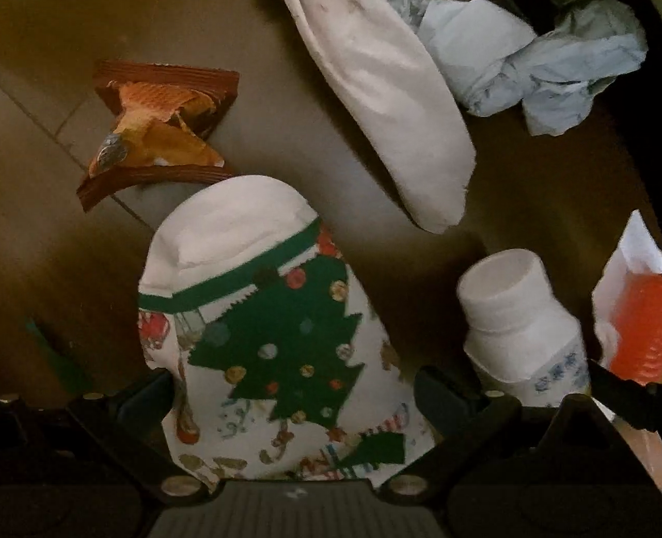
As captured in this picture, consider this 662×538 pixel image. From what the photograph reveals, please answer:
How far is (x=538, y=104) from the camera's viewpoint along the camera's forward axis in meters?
0.15

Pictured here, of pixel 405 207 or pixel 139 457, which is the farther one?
pixel 405 207

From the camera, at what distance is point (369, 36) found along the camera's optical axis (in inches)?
4.80

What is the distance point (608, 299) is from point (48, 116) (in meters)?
0.33

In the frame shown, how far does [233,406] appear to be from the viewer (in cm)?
12.7

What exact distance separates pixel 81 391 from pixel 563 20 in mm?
304

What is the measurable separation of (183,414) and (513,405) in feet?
0.36

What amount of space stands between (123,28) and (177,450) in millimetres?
178

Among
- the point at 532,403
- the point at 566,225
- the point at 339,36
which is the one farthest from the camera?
the point at 566,225

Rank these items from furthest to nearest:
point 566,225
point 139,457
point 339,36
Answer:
point 566,225, point 339,36, point 139,457

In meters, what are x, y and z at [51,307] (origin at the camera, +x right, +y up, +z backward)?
(-0.130, -0.018, -0.146)

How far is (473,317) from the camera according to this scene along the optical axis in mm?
153

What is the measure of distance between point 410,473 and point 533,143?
17.6cm

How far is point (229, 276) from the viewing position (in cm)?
12.2

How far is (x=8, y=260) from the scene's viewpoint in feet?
0.45

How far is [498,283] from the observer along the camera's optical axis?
0.485 feet

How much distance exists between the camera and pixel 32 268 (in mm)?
140

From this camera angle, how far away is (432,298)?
0.18 meters

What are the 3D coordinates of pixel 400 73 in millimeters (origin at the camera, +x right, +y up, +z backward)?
(27, 73, -130)

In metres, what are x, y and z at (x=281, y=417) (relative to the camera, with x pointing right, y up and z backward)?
(-0.018, -0.056, -0.136)

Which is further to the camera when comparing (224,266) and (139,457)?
(224,266)

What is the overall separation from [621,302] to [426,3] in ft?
0.72

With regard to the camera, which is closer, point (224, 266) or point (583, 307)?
point (224, 266)
